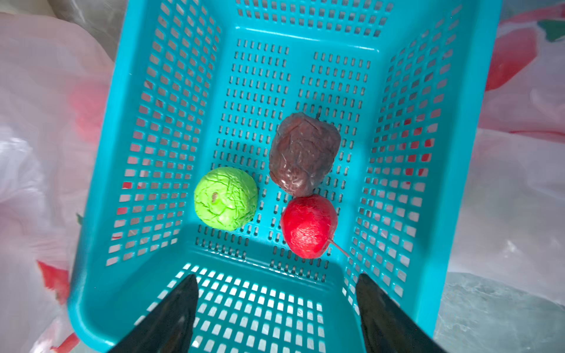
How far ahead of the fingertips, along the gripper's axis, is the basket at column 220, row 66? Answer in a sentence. Depth-wise, along the approach, the basket at column 220, row 66 lies in front of the fingers by 22.1 centimetres.
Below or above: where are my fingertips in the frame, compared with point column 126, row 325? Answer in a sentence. The fingertips appear above point column 126, row 325 in the frame.
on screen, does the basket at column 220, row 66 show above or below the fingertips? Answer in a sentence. The basket at column 220, row 66 appears above the fingertips in the shot.
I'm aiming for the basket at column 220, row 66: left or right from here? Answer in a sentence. To grasp the basket at column 220, row 66, the jaws have to slide left.
